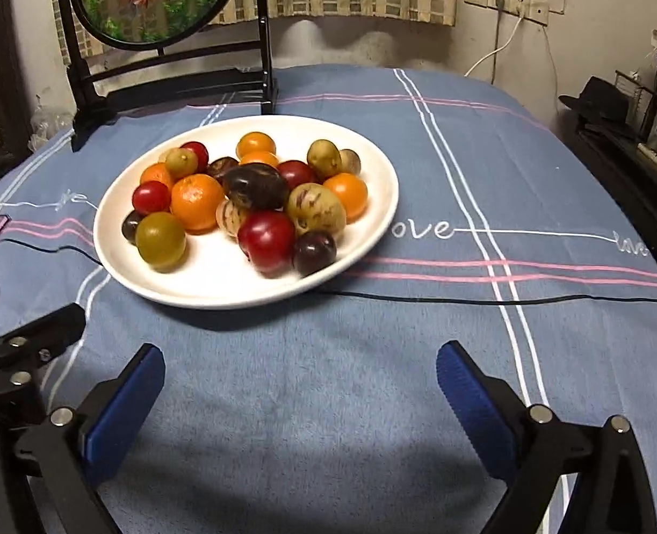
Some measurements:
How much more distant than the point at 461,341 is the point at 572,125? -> 792 mm
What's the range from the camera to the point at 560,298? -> 197 mm
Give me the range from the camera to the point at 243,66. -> 948 mm
